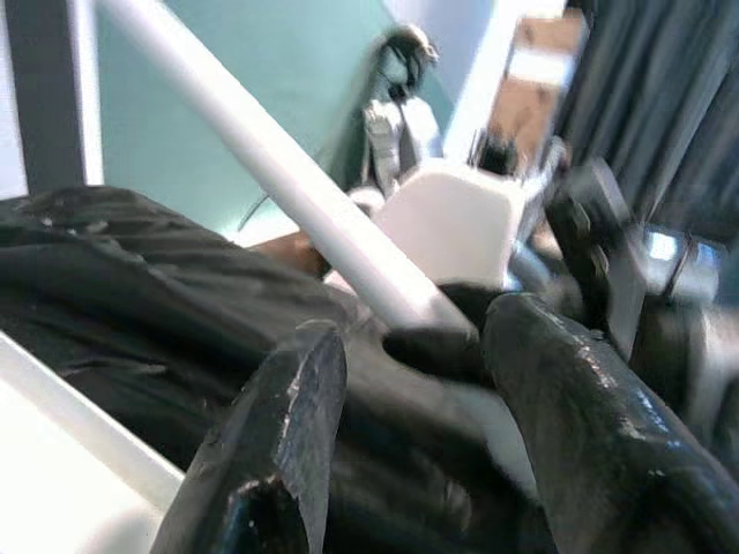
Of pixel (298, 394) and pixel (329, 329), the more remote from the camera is pixel (329, 329).
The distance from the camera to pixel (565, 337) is 76 millimetres.
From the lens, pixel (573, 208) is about 176 millimetres away.
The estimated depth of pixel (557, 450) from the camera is 70 millimetres.
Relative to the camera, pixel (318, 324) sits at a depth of 93 millimetres.
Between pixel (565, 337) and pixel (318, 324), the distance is 46 millimetres.
